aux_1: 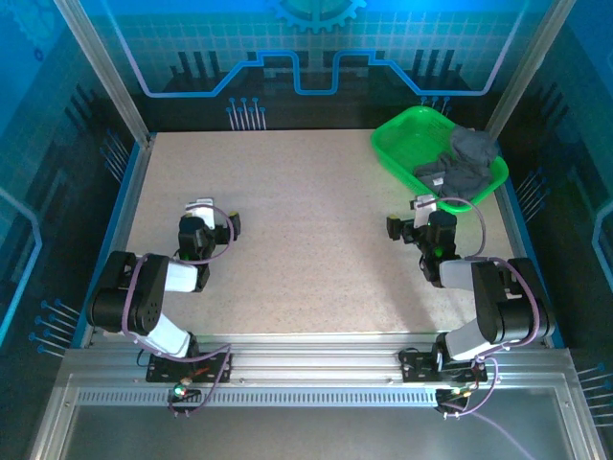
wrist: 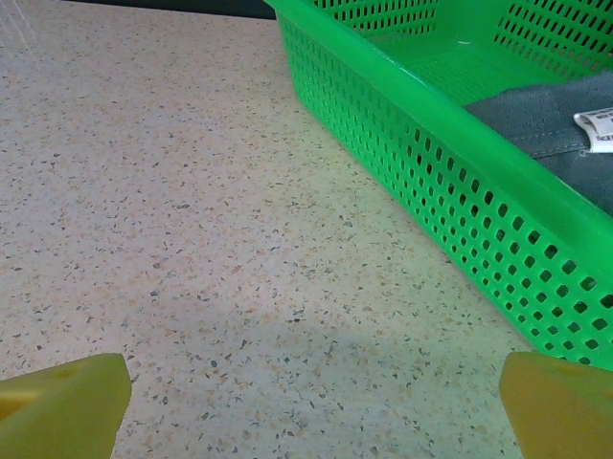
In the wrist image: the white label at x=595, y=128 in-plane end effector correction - Right by 0.095 metres; up by 0.049 metres
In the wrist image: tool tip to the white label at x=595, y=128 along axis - 0.059 metres
